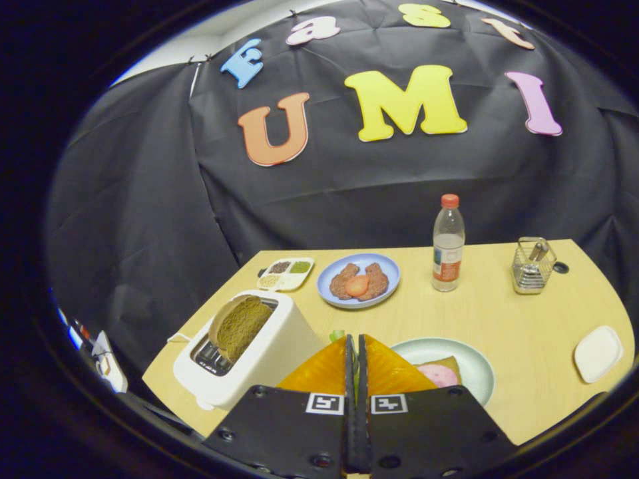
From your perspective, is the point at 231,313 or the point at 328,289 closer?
the point at 231,313

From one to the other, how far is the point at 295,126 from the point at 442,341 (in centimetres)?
83.3

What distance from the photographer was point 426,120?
51.1cm

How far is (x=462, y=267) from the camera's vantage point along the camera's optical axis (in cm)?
45.1

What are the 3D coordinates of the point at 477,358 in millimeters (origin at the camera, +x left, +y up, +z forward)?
(-224, -209, 204)

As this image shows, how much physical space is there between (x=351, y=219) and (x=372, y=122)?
40.0 centimetres

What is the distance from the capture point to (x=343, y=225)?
2.550ft

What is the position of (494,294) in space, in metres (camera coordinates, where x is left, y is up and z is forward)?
(-0.360, -0.136, 0.325)

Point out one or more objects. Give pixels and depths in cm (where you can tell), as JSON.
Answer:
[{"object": "pale green plate", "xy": [478, 372], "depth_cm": 18.4}, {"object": "pink slice", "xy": [440, 375], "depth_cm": 19.9}, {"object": "seasoning tray", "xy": [287, 274], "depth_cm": 61.2}, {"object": "white toaster", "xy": [261, 356], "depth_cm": 19.1}, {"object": "brown bread slice", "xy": [241, 326], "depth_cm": 20.9}, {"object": "water bottle", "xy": [448, 243]}]

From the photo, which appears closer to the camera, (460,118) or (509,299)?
(509,299)

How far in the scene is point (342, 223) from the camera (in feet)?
2.544

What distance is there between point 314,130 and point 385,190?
13.85 inches

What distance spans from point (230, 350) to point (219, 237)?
0.854 meters

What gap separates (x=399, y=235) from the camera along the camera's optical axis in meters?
0.718

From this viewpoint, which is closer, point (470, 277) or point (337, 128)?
point (470, 277)

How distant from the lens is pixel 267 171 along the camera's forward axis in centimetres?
78.3

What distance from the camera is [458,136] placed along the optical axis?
48.6cm

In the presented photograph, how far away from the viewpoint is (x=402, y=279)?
48.9cm
